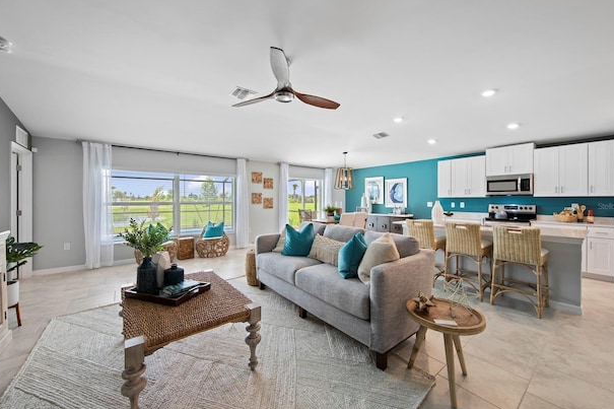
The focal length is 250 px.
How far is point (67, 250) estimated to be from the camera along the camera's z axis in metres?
4.40

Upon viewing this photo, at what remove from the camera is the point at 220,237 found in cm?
543

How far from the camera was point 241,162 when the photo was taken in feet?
20.3

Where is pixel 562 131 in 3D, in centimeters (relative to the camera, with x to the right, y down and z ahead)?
(401, -114, 386)

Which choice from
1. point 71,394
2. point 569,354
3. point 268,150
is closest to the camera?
point 71,394

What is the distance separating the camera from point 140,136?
4264 mm

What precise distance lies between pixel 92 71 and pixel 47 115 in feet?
5.95

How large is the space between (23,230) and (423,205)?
26.1 ft

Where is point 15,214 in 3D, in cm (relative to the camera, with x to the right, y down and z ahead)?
(-435, 15, 374)

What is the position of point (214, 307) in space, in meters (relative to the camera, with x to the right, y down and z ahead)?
(-0.66, 0.73, 1.76)

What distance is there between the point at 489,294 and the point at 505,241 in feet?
2.86

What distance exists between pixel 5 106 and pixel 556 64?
226 inches

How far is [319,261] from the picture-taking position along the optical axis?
9.64 ft

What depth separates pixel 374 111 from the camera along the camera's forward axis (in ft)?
10.5

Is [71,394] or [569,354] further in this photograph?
[569,354]

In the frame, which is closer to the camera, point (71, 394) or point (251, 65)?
point (71, 394)

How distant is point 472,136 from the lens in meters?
4.23

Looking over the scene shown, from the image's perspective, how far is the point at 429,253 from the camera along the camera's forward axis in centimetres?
229

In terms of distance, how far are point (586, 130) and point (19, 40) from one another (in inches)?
264

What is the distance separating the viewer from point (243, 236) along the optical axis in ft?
20.6

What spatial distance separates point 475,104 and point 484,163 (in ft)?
9.01

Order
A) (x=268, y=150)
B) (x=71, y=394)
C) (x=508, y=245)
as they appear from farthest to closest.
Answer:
(x=268, y=150)
(x=508, y=245)
(x=71, y=394)

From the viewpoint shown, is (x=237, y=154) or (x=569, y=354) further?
(x=237, y=154)
